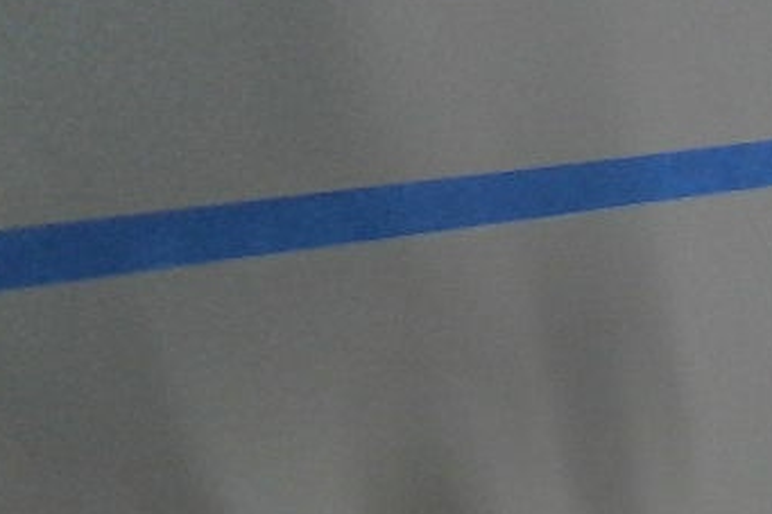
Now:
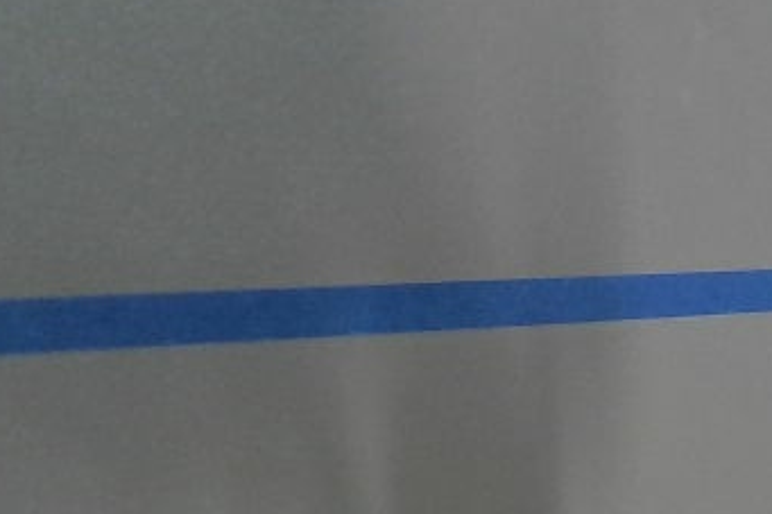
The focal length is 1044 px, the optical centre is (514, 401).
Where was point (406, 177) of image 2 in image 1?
[221, 83]
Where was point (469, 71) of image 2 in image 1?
out of view
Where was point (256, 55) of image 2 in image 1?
out of view
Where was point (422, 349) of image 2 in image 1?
[262, 274]
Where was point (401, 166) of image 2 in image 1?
[215, 70]
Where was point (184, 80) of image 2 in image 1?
out of view
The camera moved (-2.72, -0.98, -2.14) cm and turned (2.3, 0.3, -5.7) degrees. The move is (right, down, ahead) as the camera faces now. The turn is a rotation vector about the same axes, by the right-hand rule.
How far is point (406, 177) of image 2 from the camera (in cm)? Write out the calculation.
In image 1: (221, 83)
Lens distortion: small
Without the rotation = (221, 83) rotated by (-2.3, -0.3, 5.7) degrees = (249, 100)
Shift in x = 249 - 406 = -157 px
Pixels from centre = 249 - 514 = -265 px
Depth = (focal length * move right - pixels from centre * move ahead) / shift = (1044 * (-2.72) - (-265) * (-2.14)) / (-157) = (-2839.68 - 567.1) / (-157) = -3406.78 / (-157) = 21.7 cm
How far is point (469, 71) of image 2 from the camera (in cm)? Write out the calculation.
In image 1: out of view, so can't triangulate
Depth by eye ≈ 22.2 cm
